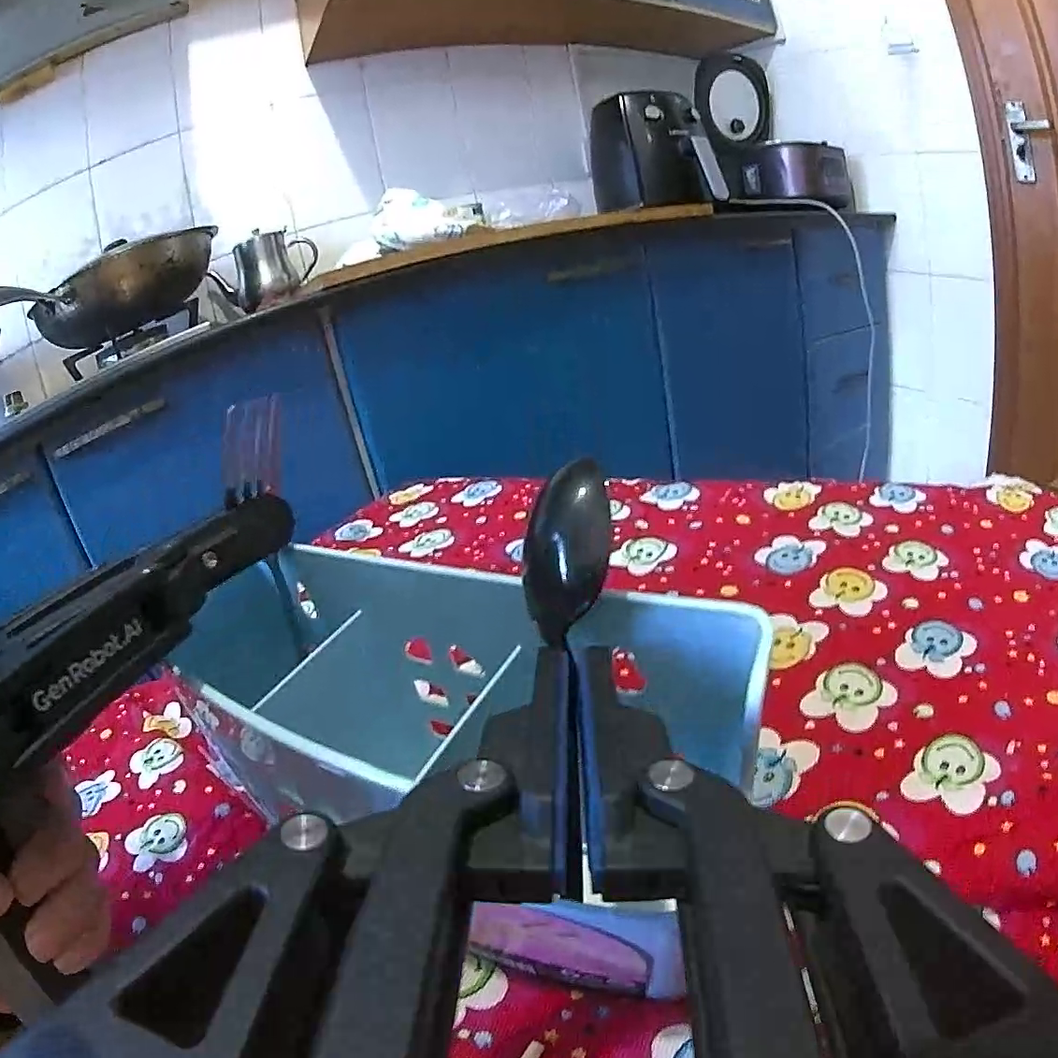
To touch the kettle seen at (266, 268), would the camera have to travel farther than the fork seen at (250, 429) is from it?
yes
Is this statement false or true: the kettle seen at (266, 268) is not to the left of the black spoon seen at (567, 539)?
false
Which way, left or right, would the black spoon seen at (567, 539) travel in the picture if someone kicked it straight at the kettle seen at (266, 268)?
left
If y increases upward from the bottom of the image, is the y of the kettle seen at (266, 268) minus the y of the fork seen at (250, 429) positive or negative?
positive
If a fog effect that thickens with distance were added to this image, which of the kettle seen at (266, 268) or the black spoon seen at (567, 539) would look more washed out?
the kettle
